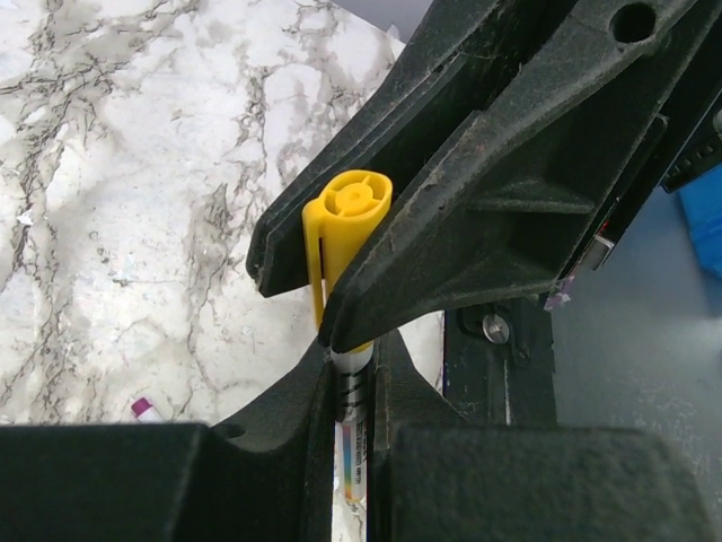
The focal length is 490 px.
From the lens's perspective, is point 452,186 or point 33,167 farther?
point 33,167

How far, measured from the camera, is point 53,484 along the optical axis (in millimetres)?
32

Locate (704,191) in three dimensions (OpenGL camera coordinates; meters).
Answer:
(0.518, 0.120, -0.710)

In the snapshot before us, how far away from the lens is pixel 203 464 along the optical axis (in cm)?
3.3

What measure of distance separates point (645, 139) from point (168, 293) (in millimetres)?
288

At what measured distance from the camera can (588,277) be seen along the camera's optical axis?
55.2 centimetres

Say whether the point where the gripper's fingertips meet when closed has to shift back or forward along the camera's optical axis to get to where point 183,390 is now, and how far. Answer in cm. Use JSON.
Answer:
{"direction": "forward", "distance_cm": 15.4}

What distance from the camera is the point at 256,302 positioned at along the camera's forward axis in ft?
1.15

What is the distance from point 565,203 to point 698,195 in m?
0.77

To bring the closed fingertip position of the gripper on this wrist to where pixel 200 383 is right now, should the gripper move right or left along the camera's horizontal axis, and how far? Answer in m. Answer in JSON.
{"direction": "left", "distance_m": 0.100}

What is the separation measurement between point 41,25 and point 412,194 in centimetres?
40.1

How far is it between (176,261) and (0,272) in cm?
9.6

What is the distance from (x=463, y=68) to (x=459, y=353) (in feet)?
1.13

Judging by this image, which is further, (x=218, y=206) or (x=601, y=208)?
(x=218, y=206)

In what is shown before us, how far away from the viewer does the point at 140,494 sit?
0.03m

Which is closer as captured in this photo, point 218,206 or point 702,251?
point 218,206

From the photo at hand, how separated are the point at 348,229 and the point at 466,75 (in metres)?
0.04

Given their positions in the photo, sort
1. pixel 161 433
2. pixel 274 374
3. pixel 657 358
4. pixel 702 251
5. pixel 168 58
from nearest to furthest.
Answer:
1. pixel 161 433
2. pixel 274 374
3. pixel 168 58
4. pixel 657 358
5. pixel 702 251

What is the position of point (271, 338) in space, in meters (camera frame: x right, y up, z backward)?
(-0.062, -0.047, -0.345)

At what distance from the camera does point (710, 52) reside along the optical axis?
111mm

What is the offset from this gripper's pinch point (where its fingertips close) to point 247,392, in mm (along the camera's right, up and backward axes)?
(-73, -59, -171)

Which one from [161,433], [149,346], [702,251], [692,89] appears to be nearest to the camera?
[161,433]

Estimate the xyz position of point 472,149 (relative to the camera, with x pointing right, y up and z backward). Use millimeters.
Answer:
(21, 23, -92)

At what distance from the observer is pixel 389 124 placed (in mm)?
97

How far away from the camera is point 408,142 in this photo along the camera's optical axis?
0.10 m

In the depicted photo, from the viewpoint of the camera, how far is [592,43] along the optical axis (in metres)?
0.09

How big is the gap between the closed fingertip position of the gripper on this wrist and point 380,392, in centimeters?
5.6
